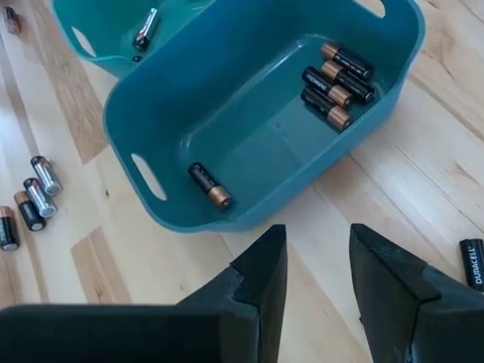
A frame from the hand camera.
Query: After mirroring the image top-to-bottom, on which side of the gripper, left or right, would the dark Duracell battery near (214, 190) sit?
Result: left
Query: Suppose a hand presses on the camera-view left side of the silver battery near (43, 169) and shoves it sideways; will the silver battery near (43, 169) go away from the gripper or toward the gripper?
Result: toward the gripper
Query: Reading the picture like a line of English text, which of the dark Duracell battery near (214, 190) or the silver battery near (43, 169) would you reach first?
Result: the silver battery
